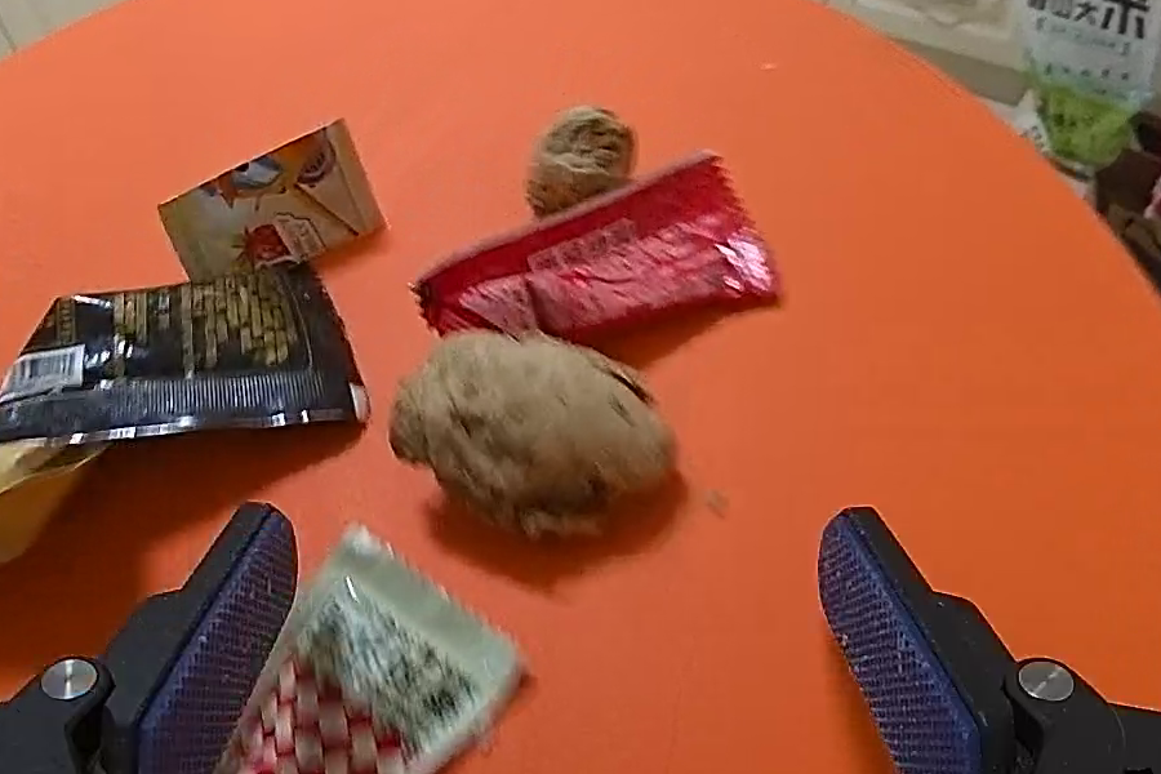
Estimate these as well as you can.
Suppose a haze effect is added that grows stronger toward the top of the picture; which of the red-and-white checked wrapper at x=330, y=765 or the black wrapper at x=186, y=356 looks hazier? the black wrapper
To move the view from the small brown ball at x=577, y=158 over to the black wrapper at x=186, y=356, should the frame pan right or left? left
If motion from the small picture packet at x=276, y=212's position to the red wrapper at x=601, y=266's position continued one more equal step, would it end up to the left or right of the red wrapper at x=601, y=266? right
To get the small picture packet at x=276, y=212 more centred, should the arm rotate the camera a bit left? yes
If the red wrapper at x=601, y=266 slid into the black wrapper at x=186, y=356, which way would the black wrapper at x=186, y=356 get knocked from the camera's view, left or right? left
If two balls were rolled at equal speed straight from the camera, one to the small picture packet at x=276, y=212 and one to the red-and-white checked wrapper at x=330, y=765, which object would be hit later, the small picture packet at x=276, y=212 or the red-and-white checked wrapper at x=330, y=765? the small picture packet
